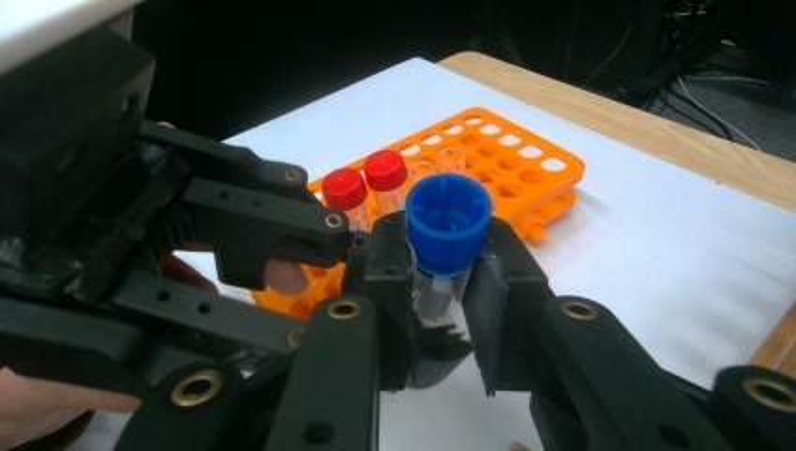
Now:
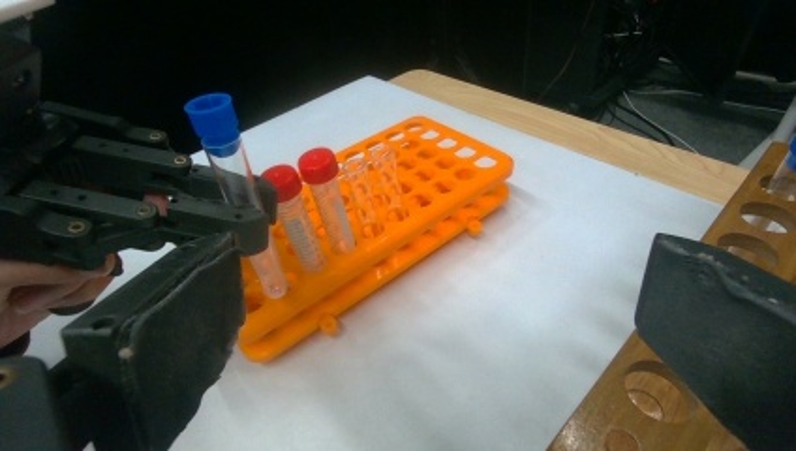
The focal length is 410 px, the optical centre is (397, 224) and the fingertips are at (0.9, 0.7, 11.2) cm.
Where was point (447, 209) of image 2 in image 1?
[512, 216]
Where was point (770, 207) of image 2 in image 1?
out of view
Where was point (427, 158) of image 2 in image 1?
[488, 156]
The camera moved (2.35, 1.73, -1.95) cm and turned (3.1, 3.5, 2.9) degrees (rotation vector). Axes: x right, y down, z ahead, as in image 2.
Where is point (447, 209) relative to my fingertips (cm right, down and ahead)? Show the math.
Match in image 1: (512, 216)
Lens distortion: small
Without the rotation = (512, 216) rotated by (-3.1, -3.5, -2.9) degrees = (485, 233)
Shift in x = 485 - 447 = 38 px
Pixels from centre = 485 - 397 = 88 px
Depth = (focal length * move right - pixels from centre * move ahead) / shift = (410 * 2.35 - 88 * (-1.95)) / 38 = (963.5 - (-171.6)) / 38 = 1135.1 / 38 = 29.9 cm
Right of the camera = (x - centre x) * depth / focal length = (447 - 397) * 29.9 / 410 = 3.6 cm
Down from the camera = (y - centre y) * depth / focal length = (209 - 224) * 29.9 / 410 = -1.1 cm
Offset = (right, down, depth) - fingertips = (3.6, -1.1, 29.9) - (0.9, 0.7, 11.2) = (2.7, -1.8, 18.7) cm
Between the fingers? no
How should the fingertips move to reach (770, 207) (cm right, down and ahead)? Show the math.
Match in image 1: out of view, so can't triangulate
Depth by eye: about 20.1 cm
Right of the camera: about 18.5 cm
Down from the camera: about -0.8 cm
Offset = (right, down, depth) - fingertips = (18.5, -0.8, 20.1) - (0.9, 0.7, 11.2) = (17.6, -1.5, 8.9) cm
Between the fingers? no
